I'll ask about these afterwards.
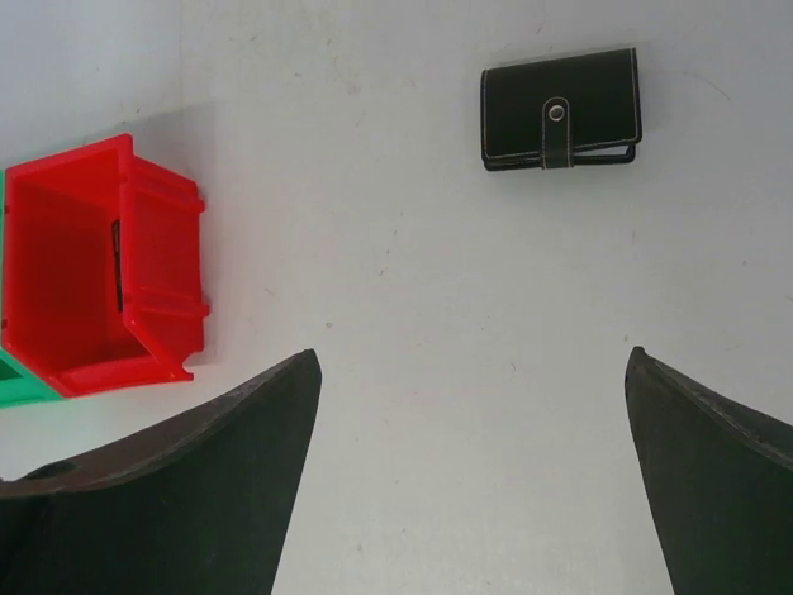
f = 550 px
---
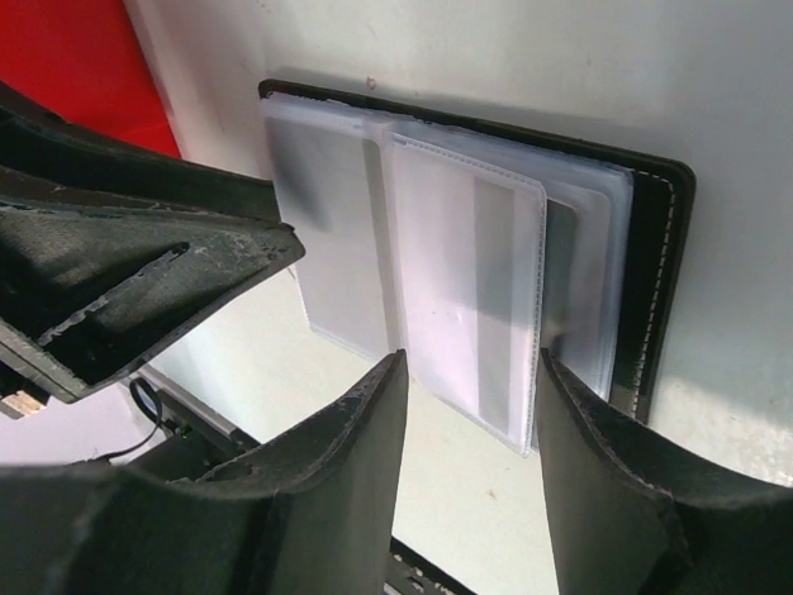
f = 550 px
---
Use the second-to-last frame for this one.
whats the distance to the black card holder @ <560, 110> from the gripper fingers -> ~25.4 cm
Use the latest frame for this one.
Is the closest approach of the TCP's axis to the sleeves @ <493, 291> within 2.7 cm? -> Yep
